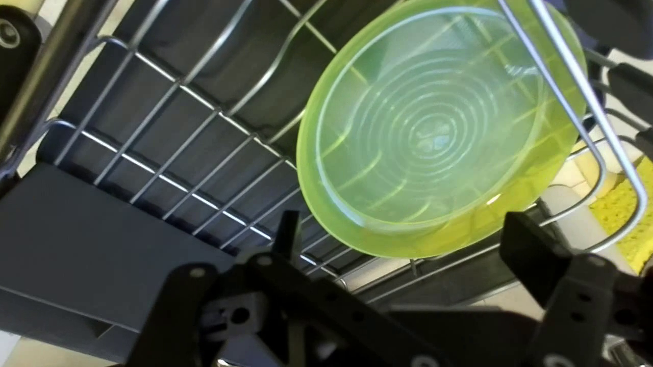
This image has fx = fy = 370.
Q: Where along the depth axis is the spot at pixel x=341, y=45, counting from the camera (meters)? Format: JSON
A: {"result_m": 0.237}
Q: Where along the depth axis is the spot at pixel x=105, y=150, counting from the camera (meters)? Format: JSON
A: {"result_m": 0.289}
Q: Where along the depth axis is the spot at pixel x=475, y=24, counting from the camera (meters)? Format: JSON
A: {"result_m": 0.222}
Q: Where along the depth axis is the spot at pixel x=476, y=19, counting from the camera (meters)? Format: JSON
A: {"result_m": 0.219}
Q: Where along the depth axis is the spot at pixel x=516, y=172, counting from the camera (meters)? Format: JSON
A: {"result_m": 0.293}
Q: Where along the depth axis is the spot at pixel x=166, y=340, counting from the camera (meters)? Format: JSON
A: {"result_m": 0.083}
